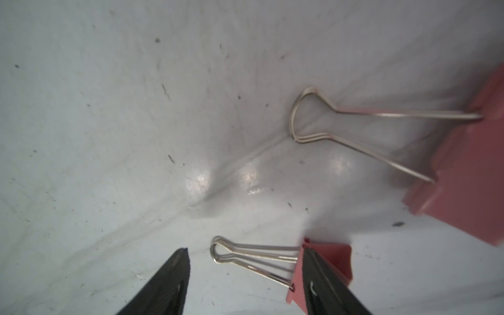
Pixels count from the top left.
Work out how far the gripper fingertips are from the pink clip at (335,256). ~4.8 centimeters
